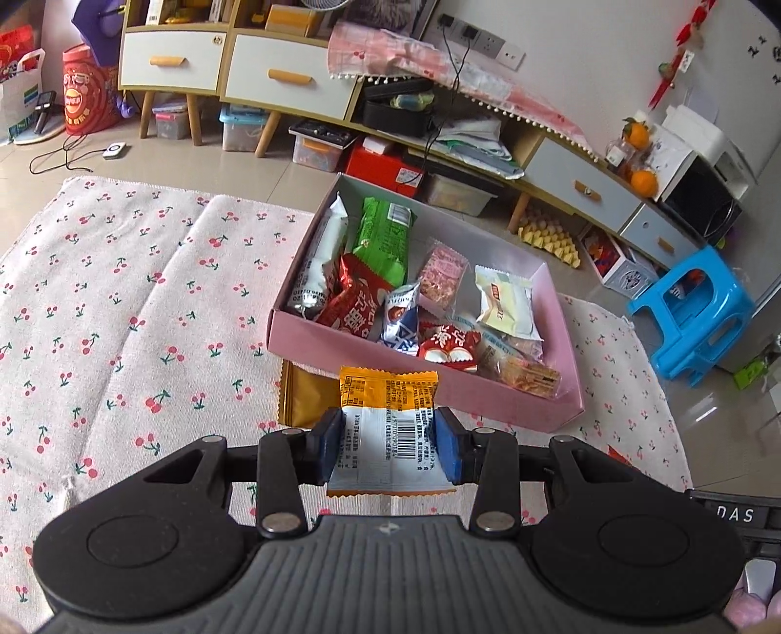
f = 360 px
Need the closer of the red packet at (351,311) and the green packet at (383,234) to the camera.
The red packet

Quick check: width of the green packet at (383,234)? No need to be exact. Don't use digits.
Four centimetres

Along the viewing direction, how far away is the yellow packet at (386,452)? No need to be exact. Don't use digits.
Thirteen centimetres

